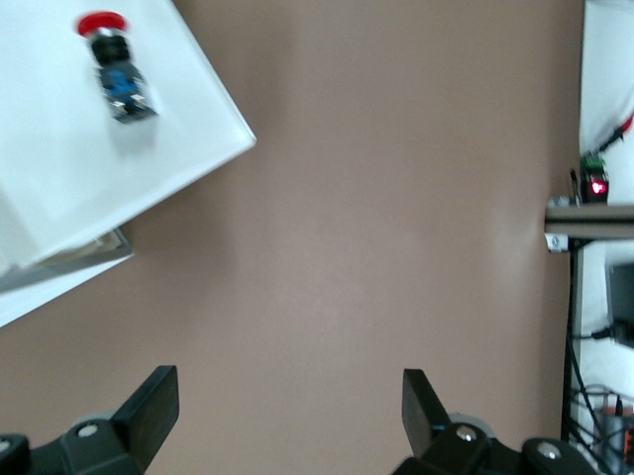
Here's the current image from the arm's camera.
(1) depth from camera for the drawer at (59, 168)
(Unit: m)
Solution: Its depth is about 0.326m.
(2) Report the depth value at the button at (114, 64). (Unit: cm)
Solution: It's about 29.8cm away.
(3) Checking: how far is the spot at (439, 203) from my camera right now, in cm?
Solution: Maybe 52.9cm.
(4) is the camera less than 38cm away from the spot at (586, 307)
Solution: nope
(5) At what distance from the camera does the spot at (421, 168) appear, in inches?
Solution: Close to 20.6in.
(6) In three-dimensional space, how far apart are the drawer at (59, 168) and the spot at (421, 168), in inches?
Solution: They're about 16.3in apart.
